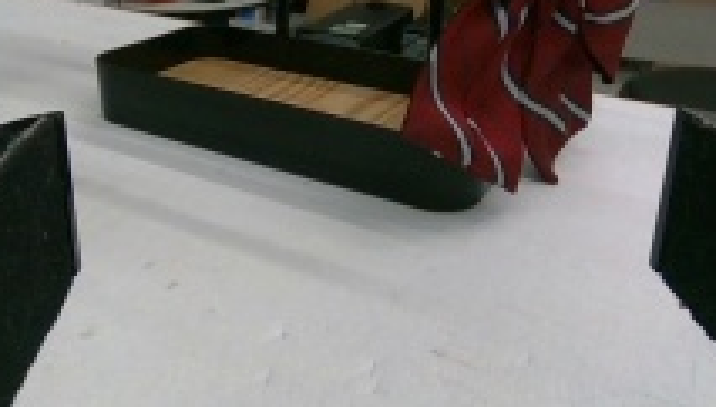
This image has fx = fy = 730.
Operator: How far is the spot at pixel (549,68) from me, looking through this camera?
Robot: 30.3 centimeters
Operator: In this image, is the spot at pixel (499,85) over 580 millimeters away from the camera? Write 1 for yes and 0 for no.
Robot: 0
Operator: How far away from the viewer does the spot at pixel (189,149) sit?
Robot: 32.6 centimeters
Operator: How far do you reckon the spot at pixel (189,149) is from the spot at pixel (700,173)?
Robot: 25.9 centimeters
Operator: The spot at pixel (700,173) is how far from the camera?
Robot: 9.8 centimeters
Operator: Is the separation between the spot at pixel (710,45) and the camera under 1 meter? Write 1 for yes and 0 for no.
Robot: 0
